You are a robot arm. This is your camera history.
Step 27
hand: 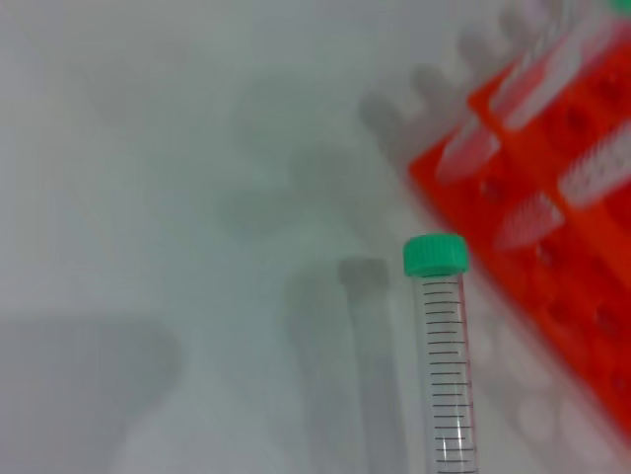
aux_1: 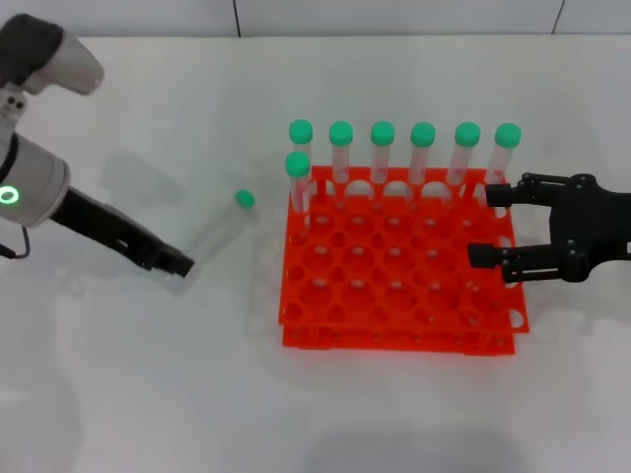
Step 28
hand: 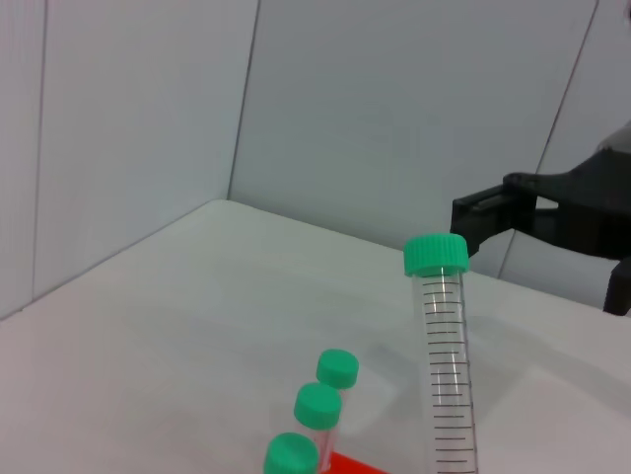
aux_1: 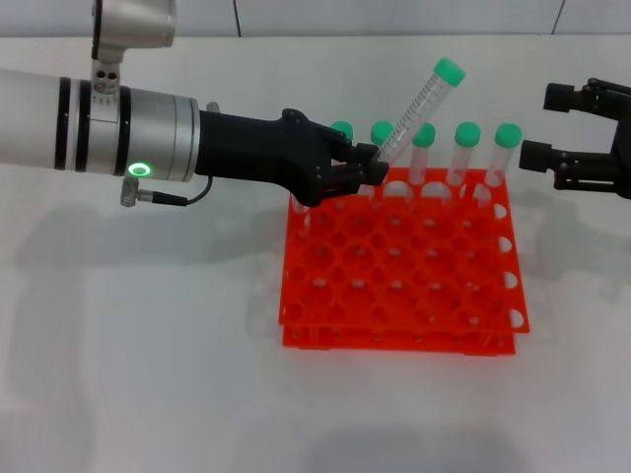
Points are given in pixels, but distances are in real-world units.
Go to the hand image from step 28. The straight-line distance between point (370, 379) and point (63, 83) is 0.332m.
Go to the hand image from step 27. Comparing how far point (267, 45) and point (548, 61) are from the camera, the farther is point (267, 45).
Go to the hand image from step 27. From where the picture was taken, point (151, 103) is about 0.225m away.
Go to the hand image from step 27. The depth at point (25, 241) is 0.190m.
